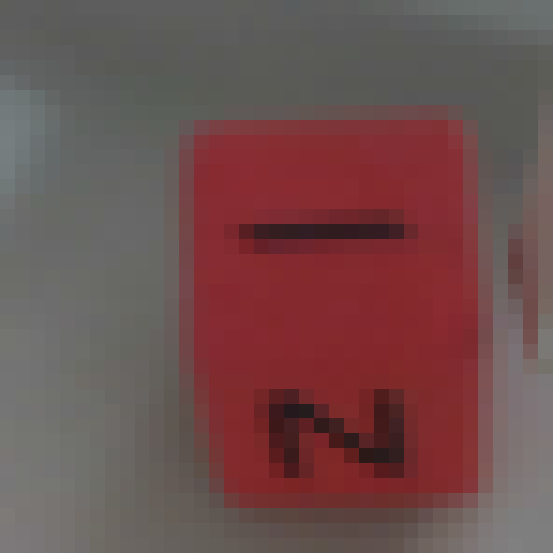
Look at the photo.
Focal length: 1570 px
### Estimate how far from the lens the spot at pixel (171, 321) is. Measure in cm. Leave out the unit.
22.3

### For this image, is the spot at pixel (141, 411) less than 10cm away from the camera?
no

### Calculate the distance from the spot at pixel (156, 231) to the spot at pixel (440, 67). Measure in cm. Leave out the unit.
5.2

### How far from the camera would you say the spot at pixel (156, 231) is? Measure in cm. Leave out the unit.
23.1

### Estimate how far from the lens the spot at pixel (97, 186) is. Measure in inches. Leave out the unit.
9.3

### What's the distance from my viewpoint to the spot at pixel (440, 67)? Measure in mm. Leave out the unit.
244

